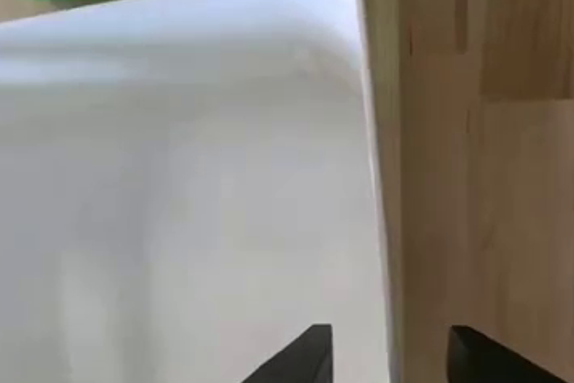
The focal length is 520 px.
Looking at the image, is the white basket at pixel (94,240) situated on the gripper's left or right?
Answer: The white basket at pixel (94,240)? left.
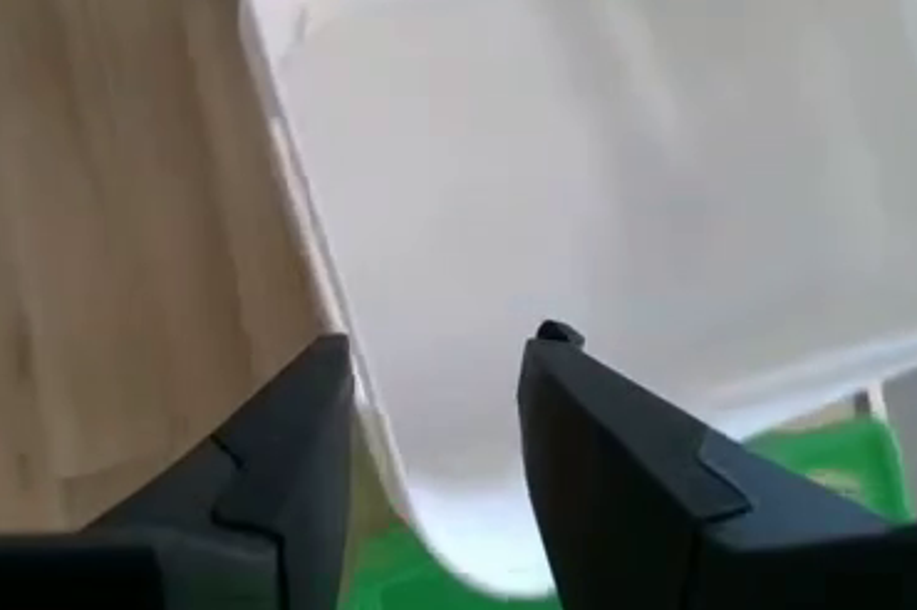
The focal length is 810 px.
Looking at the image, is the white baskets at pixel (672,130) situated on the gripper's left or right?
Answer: The white baskets at pixel (672,130)? right.
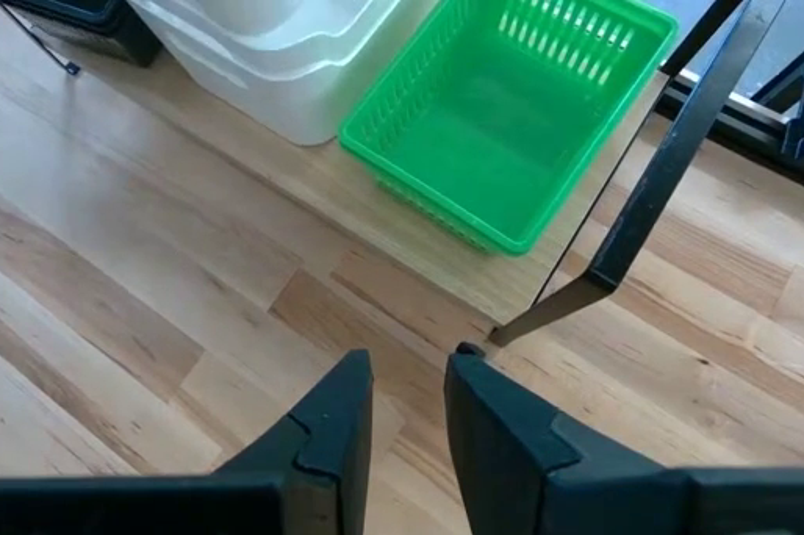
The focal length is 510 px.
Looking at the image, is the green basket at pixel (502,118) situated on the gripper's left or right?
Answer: The green basket at pixel (502,118)? right.
